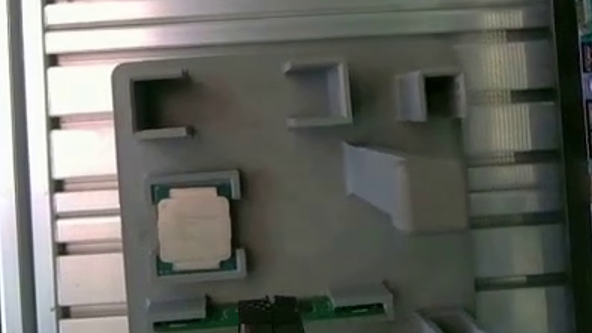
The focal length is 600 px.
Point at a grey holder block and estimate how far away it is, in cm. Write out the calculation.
Position in the image: (420, 189)
Edges: (401, 229), (409, 154)
Apparent size = sqrt((409 - 401)^2 + (229 - 154)^2) = 75 px
True size: about 3.0 cm
Distance = focal length * true size / apparent size = 600 * 3.0 / 75 = 24.0 cm
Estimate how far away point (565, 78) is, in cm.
36.7
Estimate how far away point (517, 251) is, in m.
0.380
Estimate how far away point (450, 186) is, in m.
0.235
